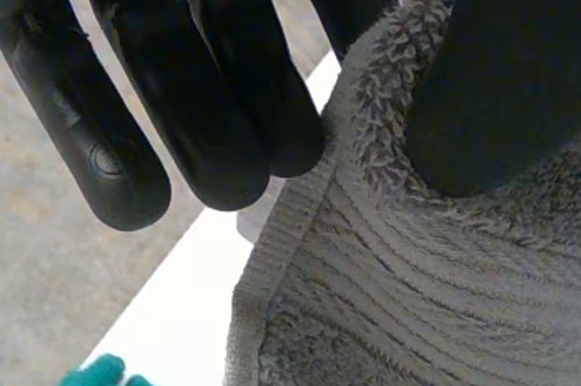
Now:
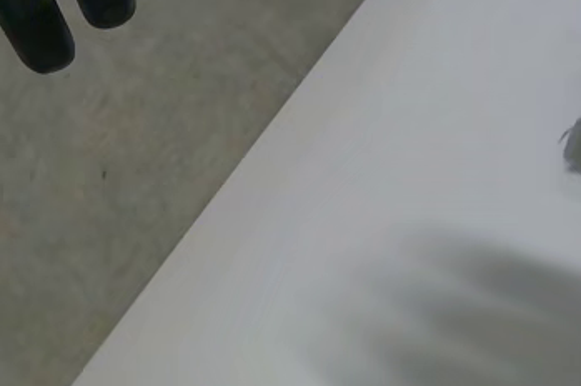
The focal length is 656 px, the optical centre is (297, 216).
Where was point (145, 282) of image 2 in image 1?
[162, 258]
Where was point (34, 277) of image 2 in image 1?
[60, 250]
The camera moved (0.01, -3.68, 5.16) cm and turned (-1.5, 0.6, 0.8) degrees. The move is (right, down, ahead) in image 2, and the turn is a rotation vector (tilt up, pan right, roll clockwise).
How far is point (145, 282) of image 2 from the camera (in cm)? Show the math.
Same point in image 1: (162, 258)
Lens distortion: small
With the camera's turn undone = (162, 258) rotated by (1.5, -0.6, -0.8) degrees = (155, 243)
Disparity in y = 243 - 282 = -39 px
Pixels from centre = 243 - 216 = 27 px
Depth = (focal length * move down - pixels from centre * move ahead) / disparity = (656 * (-3.68) - 27 * 5.16) / (-39) = (-2414.08 - 139.32) / (-39) = -2553.4 / (-39) = 65.5 cm
